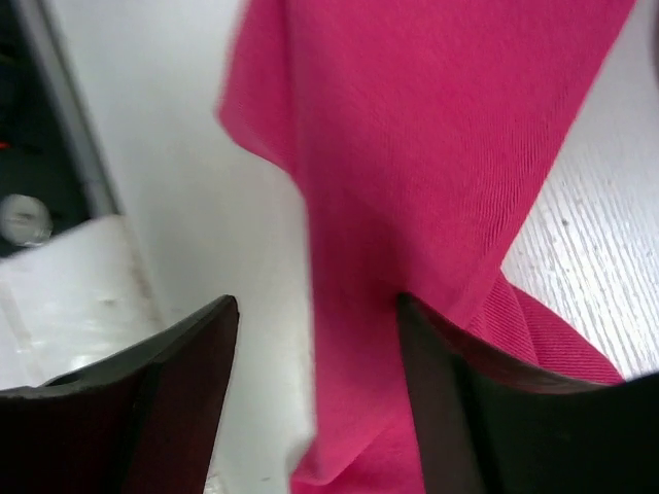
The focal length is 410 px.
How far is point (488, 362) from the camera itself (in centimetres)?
8.2

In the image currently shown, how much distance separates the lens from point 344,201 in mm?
169

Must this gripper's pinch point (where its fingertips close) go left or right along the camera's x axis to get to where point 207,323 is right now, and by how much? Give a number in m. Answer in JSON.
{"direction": "left", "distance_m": 0.029}

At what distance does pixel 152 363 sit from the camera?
84mm

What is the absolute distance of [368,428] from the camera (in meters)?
0.191

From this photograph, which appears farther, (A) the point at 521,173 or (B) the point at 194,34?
(B) the point at 194,34

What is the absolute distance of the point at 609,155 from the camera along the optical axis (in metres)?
0.183

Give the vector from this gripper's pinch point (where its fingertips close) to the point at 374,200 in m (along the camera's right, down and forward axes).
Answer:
(0.023, -0.039, 0.017)

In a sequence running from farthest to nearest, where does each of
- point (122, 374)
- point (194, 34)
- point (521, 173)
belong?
point (194, 34) → point (521, 173) → point (122, 374)

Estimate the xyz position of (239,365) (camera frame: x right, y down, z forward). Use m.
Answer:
(-0.052, 0.066, 0.231)

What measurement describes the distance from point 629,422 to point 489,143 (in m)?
0.143

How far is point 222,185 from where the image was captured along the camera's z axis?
0.225 metres

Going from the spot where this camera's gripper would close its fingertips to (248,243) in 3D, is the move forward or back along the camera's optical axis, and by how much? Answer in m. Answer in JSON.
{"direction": "forward", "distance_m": 0.075}

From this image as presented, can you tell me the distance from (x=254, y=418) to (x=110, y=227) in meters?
0.141

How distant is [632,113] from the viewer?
180mm

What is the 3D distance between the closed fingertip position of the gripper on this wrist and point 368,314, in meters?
0.033

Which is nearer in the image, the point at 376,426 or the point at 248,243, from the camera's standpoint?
the point at 376,426

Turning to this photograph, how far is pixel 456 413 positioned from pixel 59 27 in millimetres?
295

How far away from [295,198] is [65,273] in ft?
0.509

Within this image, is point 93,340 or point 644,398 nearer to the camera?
point 644,398

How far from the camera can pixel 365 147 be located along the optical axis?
0.539 ft

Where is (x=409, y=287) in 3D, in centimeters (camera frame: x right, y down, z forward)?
(3.2, 1.6, 17.0)

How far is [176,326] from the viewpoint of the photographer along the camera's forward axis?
0.110 meters

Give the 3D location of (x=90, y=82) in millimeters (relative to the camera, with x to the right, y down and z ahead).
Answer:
(-143, -99, 238)

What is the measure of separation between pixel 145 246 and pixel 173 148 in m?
0.059

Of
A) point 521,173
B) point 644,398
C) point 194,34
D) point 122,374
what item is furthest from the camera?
point 194,34

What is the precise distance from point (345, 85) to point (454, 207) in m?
0.066
